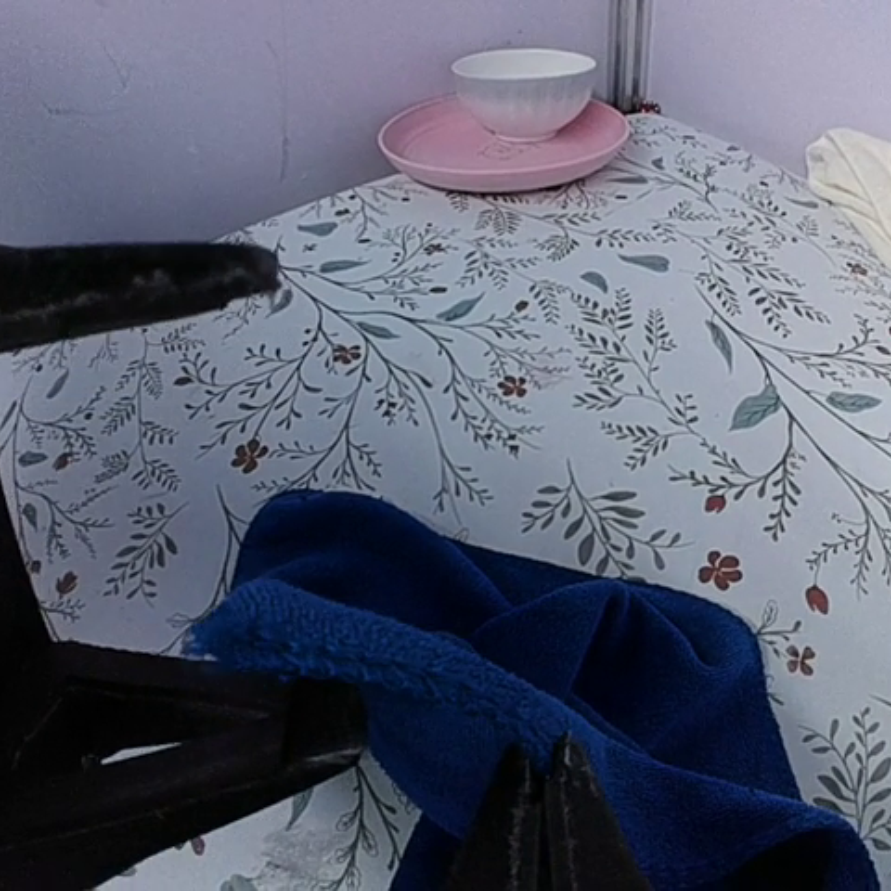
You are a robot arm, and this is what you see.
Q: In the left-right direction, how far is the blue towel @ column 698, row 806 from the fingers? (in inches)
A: 1.2 in right, more or less.
